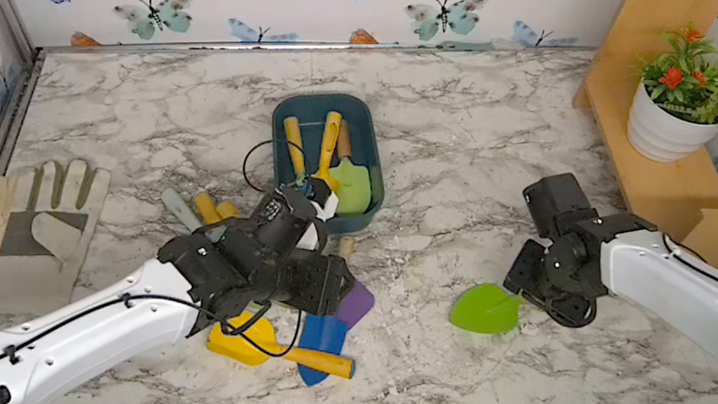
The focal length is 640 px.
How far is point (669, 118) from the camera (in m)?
0.889
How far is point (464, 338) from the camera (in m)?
0.884
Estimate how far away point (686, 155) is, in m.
0.974
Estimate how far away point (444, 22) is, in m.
1.235
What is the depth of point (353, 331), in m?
0.892
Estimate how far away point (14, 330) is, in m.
0.472
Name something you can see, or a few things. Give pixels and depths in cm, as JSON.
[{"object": "potted red flowers white pot", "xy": [685, 92], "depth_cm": 88.3}]
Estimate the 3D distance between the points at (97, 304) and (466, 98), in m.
0.824
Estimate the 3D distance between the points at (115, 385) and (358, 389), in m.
0.322
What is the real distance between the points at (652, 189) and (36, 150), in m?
0.985
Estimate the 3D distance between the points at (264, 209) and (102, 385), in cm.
41.4
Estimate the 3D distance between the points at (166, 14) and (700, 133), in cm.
90.3
